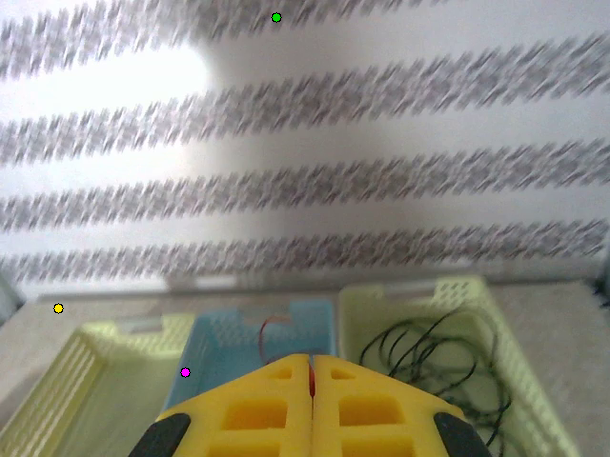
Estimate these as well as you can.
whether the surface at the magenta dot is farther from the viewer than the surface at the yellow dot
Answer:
no
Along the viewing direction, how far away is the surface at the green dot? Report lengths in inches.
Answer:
roughly 19.2 inches
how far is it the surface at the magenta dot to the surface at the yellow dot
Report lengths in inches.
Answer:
roughly 18.3 inches
